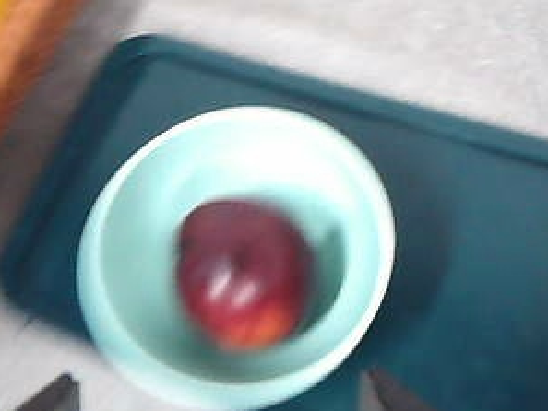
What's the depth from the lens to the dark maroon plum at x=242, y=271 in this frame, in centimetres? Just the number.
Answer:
31.9
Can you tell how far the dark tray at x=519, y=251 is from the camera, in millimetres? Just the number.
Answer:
358
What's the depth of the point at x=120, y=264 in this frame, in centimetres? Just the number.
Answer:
33.7
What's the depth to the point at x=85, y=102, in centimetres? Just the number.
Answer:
42.0
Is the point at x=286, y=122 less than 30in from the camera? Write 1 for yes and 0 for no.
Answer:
1
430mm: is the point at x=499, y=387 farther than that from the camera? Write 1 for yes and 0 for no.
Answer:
0
